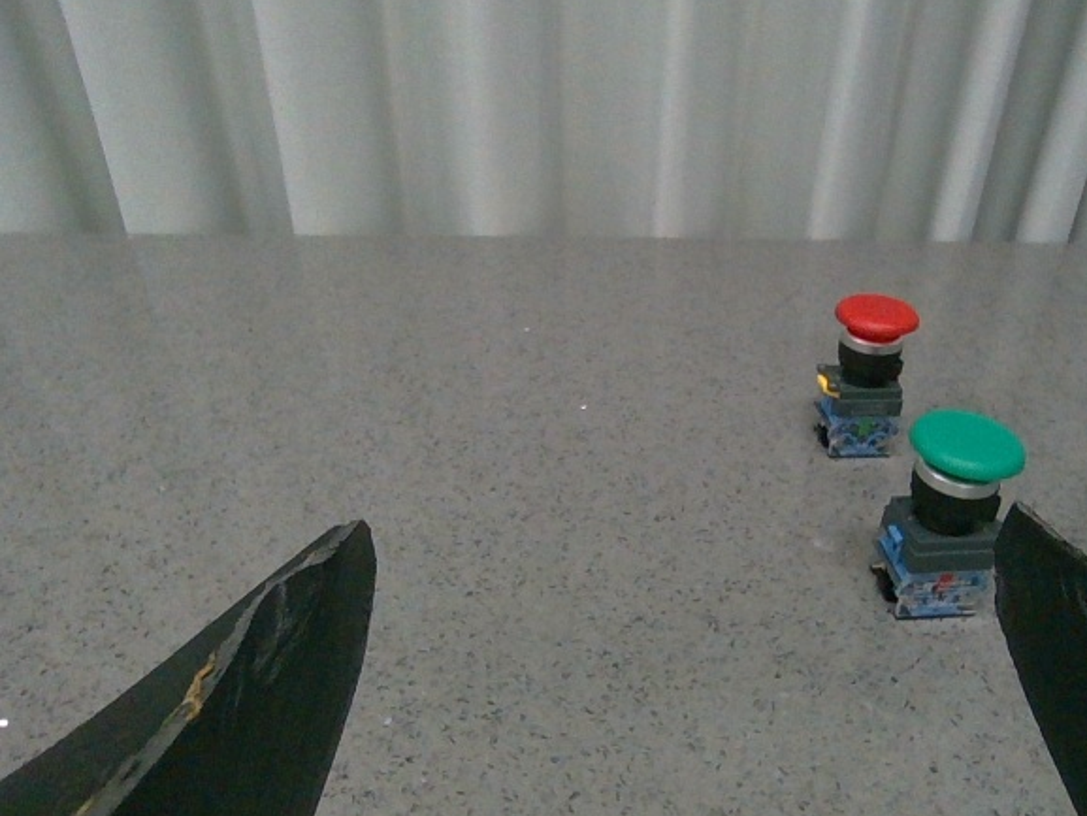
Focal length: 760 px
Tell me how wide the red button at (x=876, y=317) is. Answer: 3.6 cm
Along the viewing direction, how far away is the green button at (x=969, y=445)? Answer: 25.9 cm
